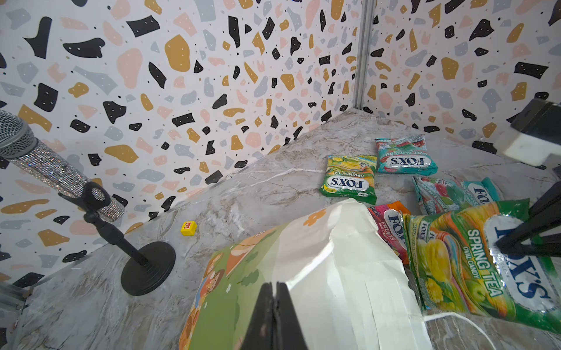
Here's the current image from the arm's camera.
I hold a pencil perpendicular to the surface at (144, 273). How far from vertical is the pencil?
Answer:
8°
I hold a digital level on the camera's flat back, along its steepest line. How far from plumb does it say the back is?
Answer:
40°
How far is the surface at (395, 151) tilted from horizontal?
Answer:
8°
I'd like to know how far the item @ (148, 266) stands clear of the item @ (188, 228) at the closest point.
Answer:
0.037 m
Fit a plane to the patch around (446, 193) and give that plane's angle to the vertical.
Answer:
86°
